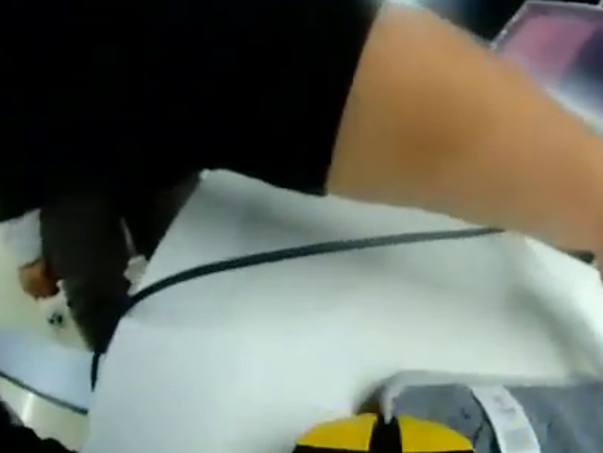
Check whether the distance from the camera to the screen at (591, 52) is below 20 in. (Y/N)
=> Y
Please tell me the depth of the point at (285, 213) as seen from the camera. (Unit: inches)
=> 8.9 in
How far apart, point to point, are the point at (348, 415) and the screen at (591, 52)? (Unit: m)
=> 0.467 m
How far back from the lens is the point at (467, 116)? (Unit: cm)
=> 9.4 cm
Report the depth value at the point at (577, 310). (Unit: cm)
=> 23.5 cm
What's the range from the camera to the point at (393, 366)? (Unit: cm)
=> 13.9 cm
